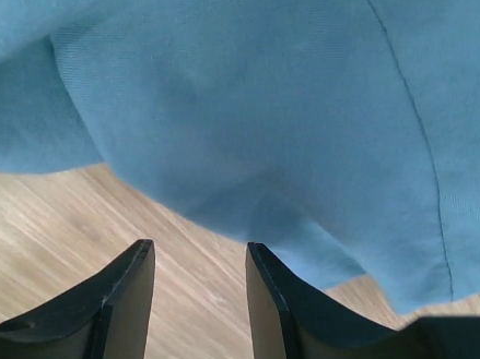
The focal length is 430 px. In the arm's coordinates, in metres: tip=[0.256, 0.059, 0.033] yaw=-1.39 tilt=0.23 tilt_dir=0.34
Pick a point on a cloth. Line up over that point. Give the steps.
Cloth: pixel (332, 99)
Going straight down, the gripper lands at: (198, 230)
Gap right in the picture: about 0.042 m
Gap up in the picture: about 0.049 m
Picture right, in the arm's axes = (cos(yaw), sin(yaw)) = (cos(-1.39), sin(-1.39)) = (0.180, -0.984)
Picture up, in the arm's axes = (-sin(yaw), cos(yaw)) = (0.984, 0.180)
Move = gap right * picture right + gap up * picture up = 0.042 * (0.180, -0.984) + 0.049 * (0.984, 0.180) = (0.056, -0.033) m
Target = tip + move = (0.256, 0.059) + (0.056, -0.033) = (0.312, 0.026) m
Length of the move = sqrt(0.056^2 + (-0.033)^2) = 0.065 m
Lined up before moving (within 0.02 m)? 0.065 >= 0.02, so no
